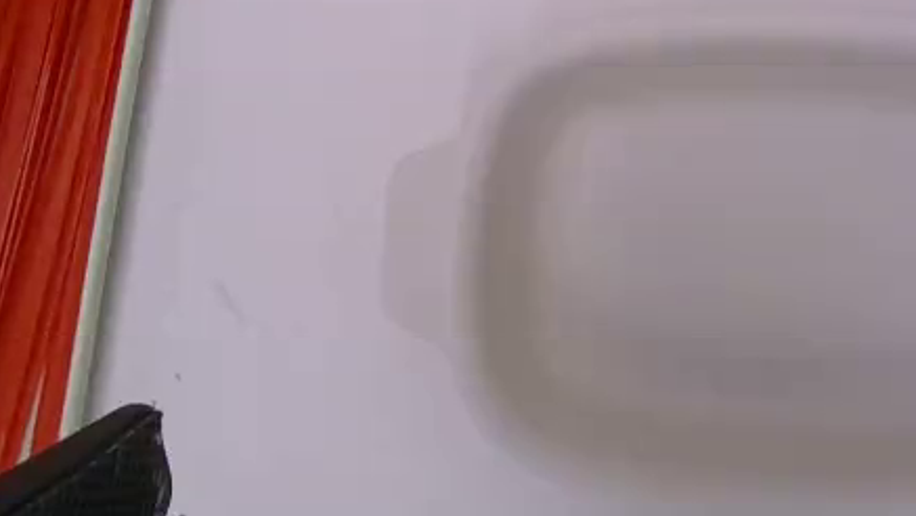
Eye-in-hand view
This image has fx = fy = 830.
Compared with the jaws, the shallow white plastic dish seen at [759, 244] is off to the right.
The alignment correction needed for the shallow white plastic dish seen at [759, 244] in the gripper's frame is 7 centimetres to the right and 8 centimetres down.
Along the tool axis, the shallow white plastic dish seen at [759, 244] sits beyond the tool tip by 17 centimetres.
